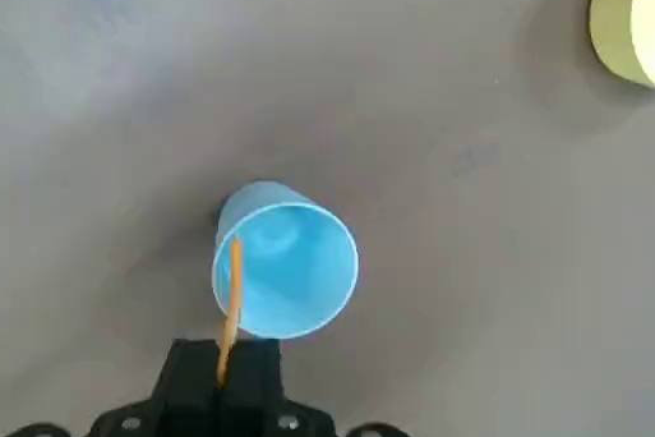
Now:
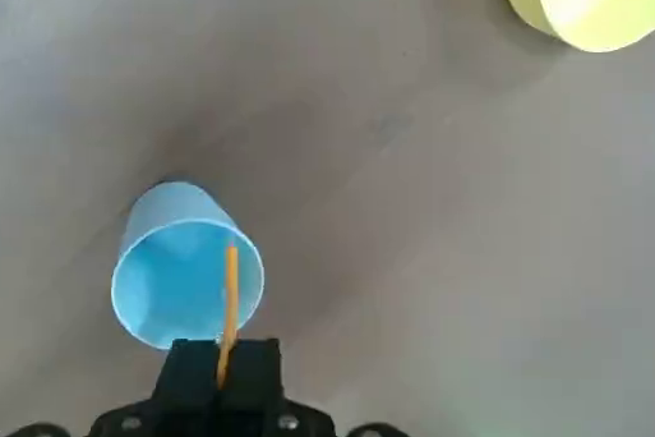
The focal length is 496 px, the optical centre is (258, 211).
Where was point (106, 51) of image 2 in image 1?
[224, 52]
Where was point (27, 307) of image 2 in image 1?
[106, 290]
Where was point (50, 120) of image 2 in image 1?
[162, 110]
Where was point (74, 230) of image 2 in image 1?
[164, 219]
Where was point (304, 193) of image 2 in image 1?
[384, 212]
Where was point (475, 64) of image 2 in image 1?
[557, 106]
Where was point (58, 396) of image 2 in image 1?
[116, 390]
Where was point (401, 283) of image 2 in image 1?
[467, 318]
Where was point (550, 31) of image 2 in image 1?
[638, 76]
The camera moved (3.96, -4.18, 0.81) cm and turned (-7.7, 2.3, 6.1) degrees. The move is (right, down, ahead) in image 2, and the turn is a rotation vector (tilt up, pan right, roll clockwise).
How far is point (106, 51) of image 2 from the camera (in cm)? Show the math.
Same point in image 1: (224, 52)
Lens distortion: small
Corrected for the turn = (224, 52) rotated by (7.7, -2.3, -6.1) degrees = (180, -20)
Disparity in x = 180 − 106 = 74 px
Pixels from centre = 180 − 258 = -78 px
Depth = (focal length × move right − pixels from centre × move ahead) ÷ disparity = (496 × 3.96 − (-78) × 0.81) ÷ 74 = (1964.16 − (-63.18)) ÷ 74 = 2027.34 ÷ 74 = 27.4 cm
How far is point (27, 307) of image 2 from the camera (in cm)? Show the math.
Same point in image 1: (106, 290)
Lens distortion: small
Corrected for the turn = (106, 290) rotated by (7.7, -2.3, -6.1) degrees = (92, 240)
Disparity in y = 240 − 307 = -67 px
Pixels from centre = 240 − 211 = 29 px
Depth = (focal length × move down − pixels from centre × move ahead) ÷ disparity = (496 × (-4.18) − 29 × 0.81) ÷ (-67) = (-2073.28 − 23.49) ÷ (-67) = -2096.77 ÷ (-67) = 31.3 cm
